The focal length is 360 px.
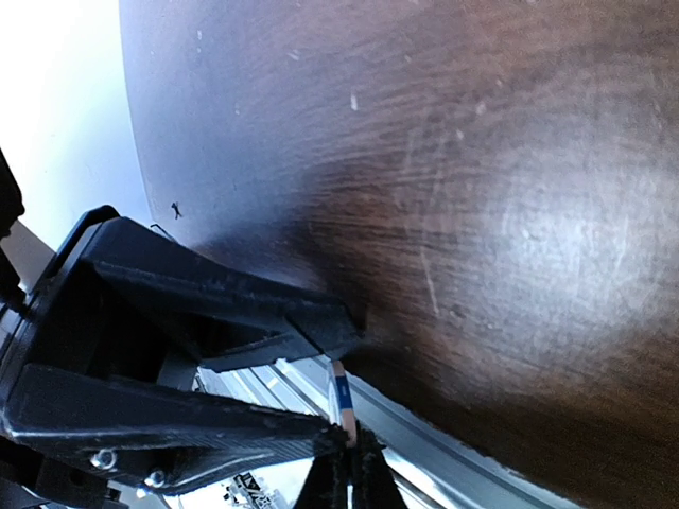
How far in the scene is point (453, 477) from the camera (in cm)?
7.7

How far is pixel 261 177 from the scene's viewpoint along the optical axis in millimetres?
114

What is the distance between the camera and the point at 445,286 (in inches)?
2.47

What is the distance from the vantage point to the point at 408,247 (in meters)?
0.067

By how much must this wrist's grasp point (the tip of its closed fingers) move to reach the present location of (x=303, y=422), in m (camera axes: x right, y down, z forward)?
(-0.010, -0.021, -0.027)

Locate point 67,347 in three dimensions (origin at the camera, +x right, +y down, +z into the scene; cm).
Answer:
(-7.6, 2.6, 7.6)

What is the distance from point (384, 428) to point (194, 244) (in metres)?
0.206

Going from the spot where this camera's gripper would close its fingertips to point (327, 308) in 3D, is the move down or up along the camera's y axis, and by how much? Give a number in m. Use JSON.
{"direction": "up", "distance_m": 0.042}

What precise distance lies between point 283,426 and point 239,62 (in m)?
0.106

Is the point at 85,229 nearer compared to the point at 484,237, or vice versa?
the point at 484,237

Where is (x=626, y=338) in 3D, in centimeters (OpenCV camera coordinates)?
(3.7, 1.1, 3.6)

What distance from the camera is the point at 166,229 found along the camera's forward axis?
0.392 meters

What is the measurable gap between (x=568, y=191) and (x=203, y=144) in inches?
6.35

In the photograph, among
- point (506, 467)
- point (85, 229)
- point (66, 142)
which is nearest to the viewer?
point (506, 467)

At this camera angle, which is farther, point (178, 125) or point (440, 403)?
point (178, 125)

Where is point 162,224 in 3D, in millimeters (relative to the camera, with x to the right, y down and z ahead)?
(-226, -35, 409)

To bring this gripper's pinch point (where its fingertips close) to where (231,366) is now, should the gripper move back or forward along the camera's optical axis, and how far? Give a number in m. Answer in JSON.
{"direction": "forward", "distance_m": 0.028}

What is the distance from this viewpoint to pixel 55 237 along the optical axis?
0.487 m

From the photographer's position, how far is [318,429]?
0.065 metres

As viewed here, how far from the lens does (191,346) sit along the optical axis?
0.114 meters

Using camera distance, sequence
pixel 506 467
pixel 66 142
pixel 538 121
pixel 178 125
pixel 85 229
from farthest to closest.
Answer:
pixel 66 142
pixel 178 125
pixel 85 229
pixel 506 467
pixel 538 121

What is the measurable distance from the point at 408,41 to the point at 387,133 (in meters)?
0.017

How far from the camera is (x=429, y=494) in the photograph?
0.083 m

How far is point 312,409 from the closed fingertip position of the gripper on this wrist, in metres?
0.056

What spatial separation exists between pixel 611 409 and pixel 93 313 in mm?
123

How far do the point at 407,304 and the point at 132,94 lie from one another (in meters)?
0.507

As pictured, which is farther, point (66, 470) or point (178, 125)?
point (178, 125)
